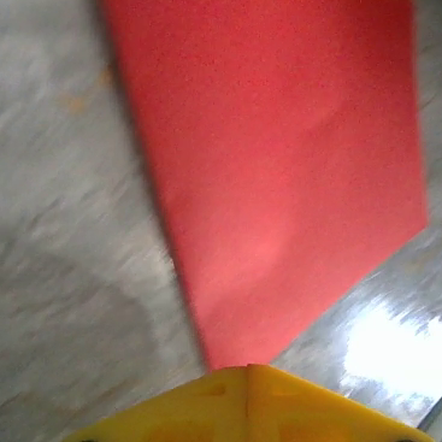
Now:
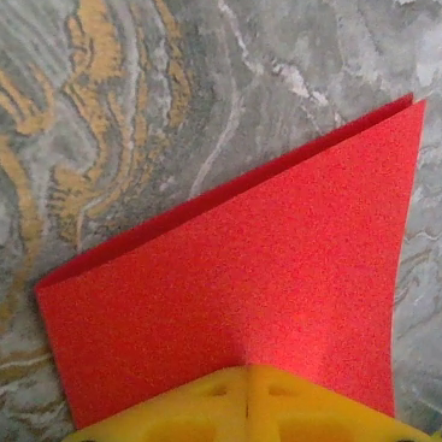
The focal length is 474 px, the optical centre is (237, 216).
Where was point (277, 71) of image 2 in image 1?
out of view
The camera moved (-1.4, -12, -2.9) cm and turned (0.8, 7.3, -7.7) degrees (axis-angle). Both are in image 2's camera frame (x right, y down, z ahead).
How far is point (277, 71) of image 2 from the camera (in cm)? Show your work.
In image 1: out of view, so can't triangulate
Depth by eye ≈ 7.5 cm
